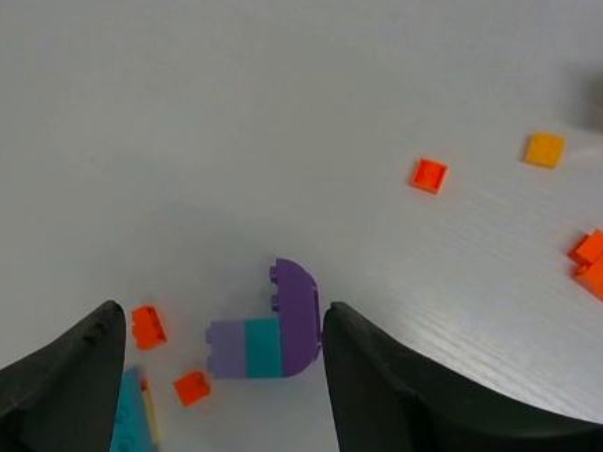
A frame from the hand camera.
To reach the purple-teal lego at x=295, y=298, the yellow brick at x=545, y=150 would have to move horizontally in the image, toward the left.
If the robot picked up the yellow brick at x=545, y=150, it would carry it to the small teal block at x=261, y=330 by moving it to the left in the frame.
